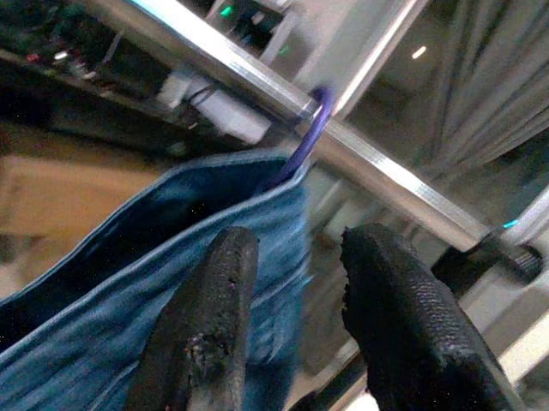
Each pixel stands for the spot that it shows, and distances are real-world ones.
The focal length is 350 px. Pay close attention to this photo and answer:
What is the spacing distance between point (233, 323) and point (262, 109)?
10.9cm

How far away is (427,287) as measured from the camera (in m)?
0.067

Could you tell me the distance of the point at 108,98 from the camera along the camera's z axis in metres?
0.851

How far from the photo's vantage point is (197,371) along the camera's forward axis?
0.186ft

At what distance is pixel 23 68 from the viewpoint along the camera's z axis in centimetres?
76.0

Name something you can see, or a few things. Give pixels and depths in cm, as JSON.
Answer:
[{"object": "purple hook", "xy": [307, 136], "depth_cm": 14.5}]

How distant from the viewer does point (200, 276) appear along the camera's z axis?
0.072m

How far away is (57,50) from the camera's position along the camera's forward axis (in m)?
0.832

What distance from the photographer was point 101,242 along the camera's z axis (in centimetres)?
15.1

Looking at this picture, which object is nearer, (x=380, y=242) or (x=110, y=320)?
(x=380, y=242)

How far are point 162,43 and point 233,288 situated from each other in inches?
4.40

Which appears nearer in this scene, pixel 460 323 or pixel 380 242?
pixel 460 323

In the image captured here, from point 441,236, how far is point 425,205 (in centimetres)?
3.7

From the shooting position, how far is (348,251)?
0.306 ft

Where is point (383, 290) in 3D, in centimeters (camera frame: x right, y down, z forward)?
(2.3, 1.8, 7.2)

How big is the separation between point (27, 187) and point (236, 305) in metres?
1.015

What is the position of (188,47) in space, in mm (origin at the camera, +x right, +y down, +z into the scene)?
(-34, -63, 137)

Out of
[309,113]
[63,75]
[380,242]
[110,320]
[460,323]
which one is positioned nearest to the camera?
[460,323]
